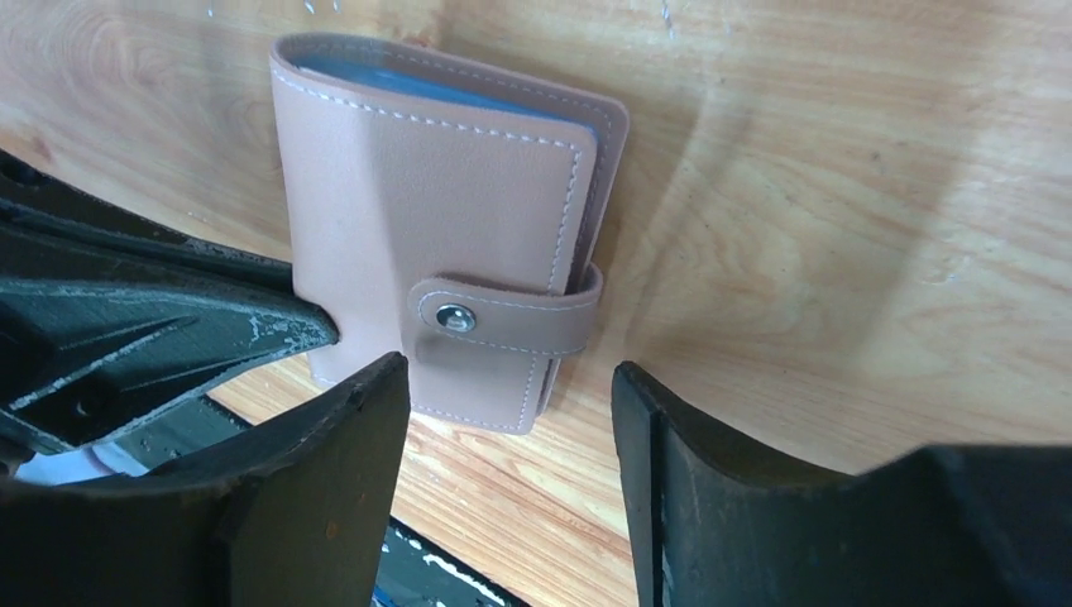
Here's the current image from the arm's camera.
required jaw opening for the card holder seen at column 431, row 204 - 77 mm
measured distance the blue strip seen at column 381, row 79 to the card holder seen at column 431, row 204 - 29 mm
